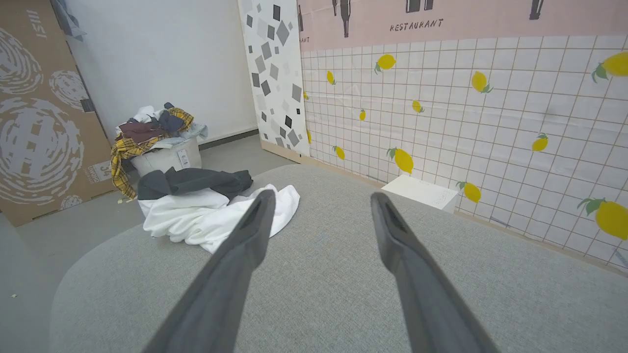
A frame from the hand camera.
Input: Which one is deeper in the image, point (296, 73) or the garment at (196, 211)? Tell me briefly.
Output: It's point (296, 73).
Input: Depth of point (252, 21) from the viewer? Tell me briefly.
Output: That's 1.319 m.
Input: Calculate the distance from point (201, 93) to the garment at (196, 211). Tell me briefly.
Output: About 1.728 m.
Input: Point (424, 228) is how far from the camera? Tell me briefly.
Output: That's 0.353 m.
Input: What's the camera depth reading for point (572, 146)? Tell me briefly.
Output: It's 0.580 m away.
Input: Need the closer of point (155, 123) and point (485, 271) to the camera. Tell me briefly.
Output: That would be point (485, 271).
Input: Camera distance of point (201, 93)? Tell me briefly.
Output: Depth: 1.811 m.
